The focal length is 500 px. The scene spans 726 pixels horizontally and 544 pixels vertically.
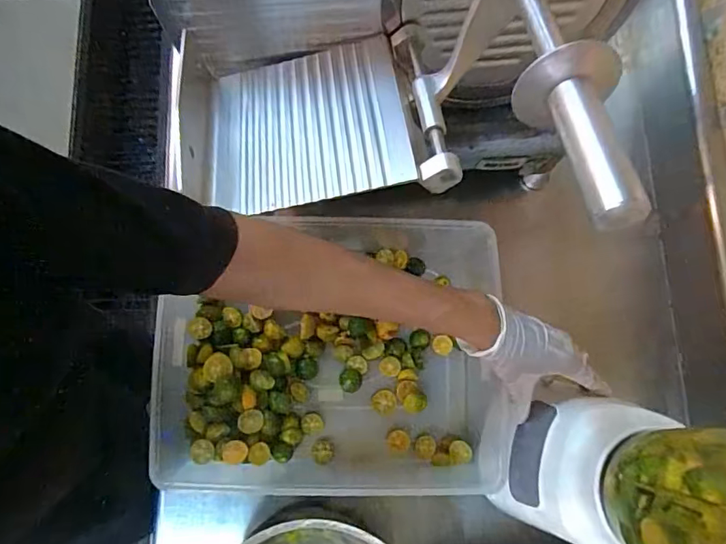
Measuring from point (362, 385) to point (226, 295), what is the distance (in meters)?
0.277

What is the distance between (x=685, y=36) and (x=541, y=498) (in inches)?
24.23

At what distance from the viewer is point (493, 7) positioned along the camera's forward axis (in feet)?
1.355

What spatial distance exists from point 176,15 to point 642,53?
2.090ft

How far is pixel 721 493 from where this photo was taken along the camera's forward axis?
0.307 meters

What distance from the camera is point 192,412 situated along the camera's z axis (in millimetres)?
578

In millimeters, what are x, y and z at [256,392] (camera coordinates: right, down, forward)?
(-127, 143, 584)

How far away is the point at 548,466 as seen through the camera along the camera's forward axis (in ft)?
1.628

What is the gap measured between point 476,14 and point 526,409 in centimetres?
38.6

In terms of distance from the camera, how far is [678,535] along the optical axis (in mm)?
323

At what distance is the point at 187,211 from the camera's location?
373 mm

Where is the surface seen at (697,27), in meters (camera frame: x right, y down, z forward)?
(0.424, -0.311, 0.653)

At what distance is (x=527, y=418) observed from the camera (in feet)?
1.741

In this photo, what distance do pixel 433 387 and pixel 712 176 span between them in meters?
0.442

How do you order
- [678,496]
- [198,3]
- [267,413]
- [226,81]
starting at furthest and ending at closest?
[267,413]
[226,81]
[198,3]
[678,496]

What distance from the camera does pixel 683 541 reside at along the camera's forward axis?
319 millimetres

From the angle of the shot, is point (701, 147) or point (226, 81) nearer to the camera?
point (226, 81)

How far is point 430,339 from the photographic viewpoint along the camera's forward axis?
0.636 metres

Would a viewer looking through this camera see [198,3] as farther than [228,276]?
Yes

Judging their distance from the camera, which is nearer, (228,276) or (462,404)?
(228,276)

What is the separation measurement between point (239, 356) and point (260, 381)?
3.9 centimetres

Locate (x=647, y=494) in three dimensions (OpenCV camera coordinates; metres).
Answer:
(0.205, 0.160, 0.367)

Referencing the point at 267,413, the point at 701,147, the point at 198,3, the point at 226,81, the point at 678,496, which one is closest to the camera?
the point at 678,496
